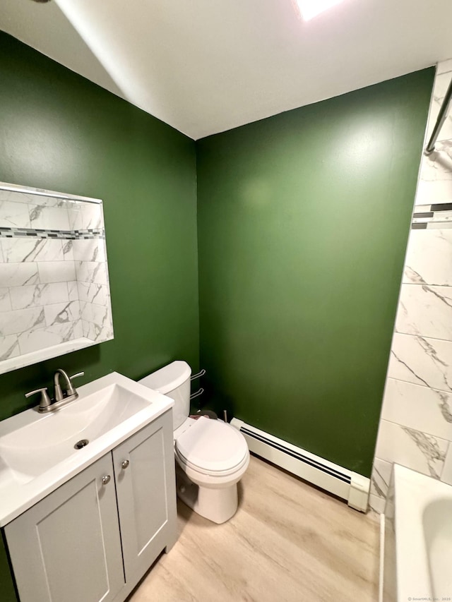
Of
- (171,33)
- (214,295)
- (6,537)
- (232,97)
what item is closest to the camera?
(6,537)

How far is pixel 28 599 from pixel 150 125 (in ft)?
6.89

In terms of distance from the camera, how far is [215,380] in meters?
2.04

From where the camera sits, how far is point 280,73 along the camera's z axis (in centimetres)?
112

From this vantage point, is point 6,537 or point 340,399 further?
point 340,399

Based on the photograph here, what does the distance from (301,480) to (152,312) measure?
5.06 ft

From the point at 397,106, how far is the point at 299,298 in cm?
103

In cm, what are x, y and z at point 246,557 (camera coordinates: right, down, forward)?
(10, 132, 124)

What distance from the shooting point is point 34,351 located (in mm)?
1130

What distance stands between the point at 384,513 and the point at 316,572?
1.77ft

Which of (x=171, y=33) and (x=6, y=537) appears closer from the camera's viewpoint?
(x=6, y=537)

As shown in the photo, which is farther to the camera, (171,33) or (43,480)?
(171,33)

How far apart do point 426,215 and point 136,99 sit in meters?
1.59

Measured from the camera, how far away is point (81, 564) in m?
0.86

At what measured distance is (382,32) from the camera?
90cm

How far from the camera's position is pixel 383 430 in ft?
4.46

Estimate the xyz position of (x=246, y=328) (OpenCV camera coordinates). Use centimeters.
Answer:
(15, 20, 179)

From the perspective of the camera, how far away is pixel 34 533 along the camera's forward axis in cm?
73

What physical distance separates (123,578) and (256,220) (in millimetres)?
1902

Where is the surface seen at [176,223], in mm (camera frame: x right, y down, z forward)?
(-347, -549, 1718)

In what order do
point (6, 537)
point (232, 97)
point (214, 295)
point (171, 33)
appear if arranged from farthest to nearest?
1. point (214, 295)
2. point (232, 97)
3. point (171, 33)
4. point (6, 537)

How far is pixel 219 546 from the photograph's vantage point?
129cm

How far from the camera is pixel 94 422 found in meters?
1.17
